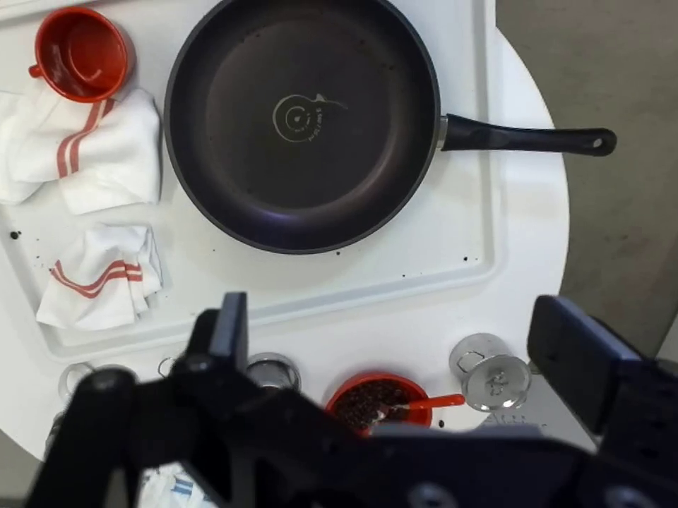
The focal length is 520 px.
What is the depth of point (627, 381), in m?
0.12
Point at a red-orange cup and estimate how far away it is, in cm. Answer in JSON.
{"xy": [82, 46], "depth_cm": 57.9}
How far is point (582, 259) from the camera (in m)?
1.64
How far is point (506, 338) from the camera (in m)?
0.79
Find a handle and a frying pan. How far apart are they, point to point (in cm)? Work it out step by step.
Handle: at (472, 135), depth ≈ 59.8 cm
Frying pan: at (306, 124), depth ≈ 63.5 cm
Offset in the image plane ≈ 19.2 cm
Depth offset = 63.5 − 59.8 = 3.7 cm
Distance = √(offset in the image plane² + depth offset²) = √(19.2² + 3.7²) = 19.6 cm
